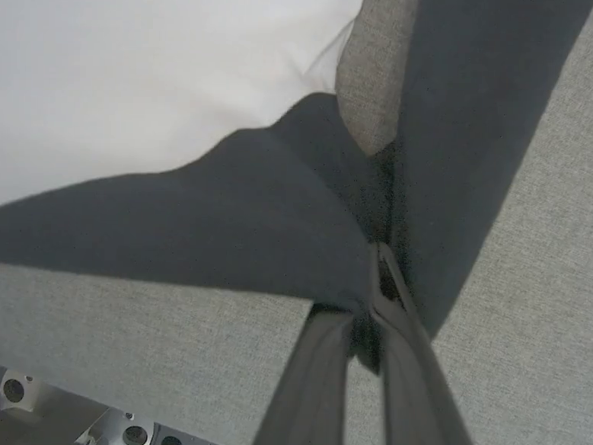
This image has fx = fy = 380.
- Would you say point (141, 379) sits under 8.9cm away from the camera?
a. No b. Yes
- a.
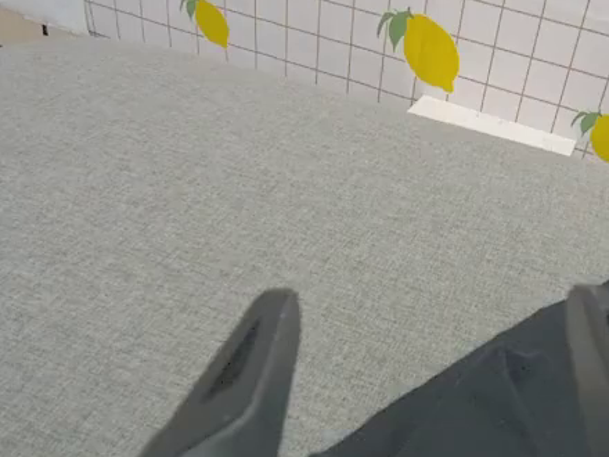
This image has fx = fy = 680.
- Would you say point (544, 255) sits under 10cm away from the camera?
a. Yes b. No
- b.
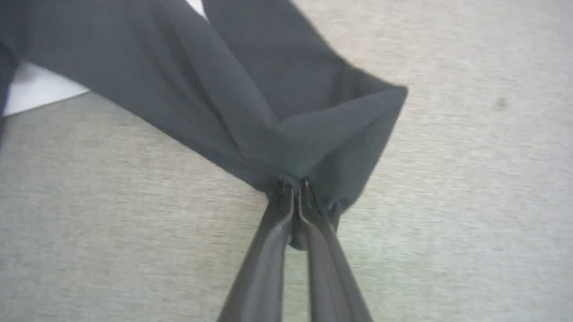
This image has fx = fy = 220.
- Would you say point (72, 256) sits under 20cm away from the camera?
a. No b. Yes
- b.
